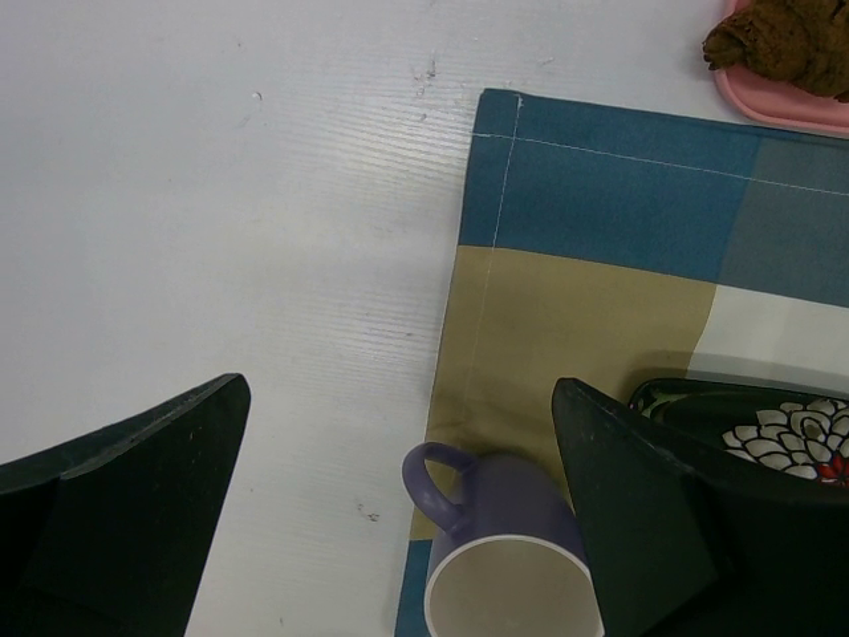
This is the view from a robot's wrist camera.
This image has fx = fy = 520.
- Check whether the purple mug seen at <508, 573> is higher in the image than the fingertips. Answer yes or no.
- no
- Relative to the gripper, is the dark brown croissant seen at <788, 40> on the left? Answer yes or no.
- no
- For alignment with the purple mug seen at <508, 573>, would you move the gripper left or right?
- right
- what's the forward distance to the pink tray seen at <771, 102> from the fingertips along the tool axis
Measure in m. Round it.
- 0.16m
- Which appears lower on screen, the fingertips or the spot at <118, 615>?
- the spot at <118, 615>
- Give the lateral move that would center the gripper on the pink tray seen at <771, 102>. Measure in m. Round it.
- right: 0.18m
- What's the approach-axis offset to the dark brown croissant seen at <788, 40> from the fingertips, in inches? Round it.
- 6in
